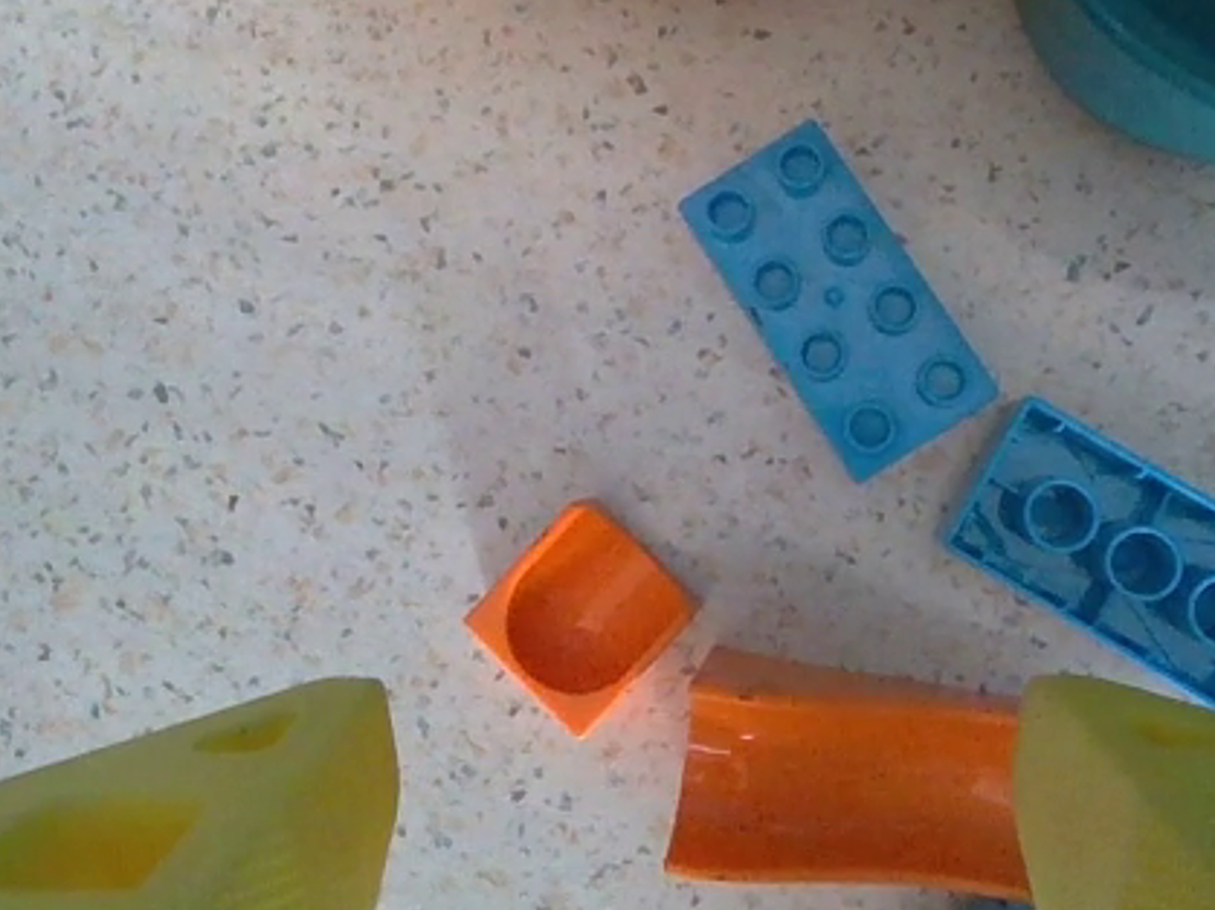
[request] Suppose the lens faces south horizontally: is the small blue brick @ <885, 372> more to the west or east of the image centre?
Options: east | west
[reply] west
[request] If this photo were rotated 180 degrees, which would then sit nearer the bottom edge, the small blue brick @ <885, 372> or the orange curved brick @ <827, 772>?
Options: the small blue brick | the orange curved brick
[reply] the small blue brick
